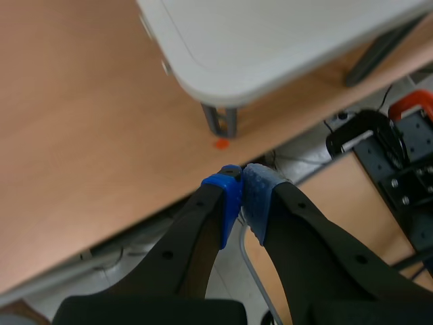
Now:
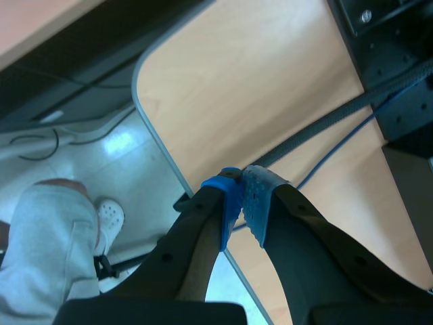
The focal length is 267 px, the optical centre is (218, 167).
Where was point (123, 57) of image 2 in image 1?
hidden
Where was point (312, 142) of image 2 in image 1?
hidden
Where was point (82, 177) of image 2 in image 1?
hidden
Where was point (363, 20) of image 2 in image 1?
[403, 201]
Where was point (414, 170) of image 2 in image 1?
out of view
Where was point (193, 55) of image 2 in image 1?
hidden
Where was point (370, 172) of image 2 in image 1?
out of view
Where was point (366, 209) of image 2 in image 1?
out of view
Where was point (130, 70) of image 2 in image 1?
hidden
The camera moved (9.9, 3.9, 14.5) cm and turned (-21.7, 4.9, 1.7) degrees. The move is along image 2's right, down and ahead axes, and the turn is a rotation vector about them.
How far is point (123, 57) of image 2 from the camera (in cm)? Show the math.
In image 1: hidden, so can't triangulate
Depth by eye ≈ 51.7 cm
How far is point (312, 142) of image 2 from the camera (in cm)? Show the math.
In image 1: hidden, so can't triangulate
Depth by eye ≈ 32.1 cm
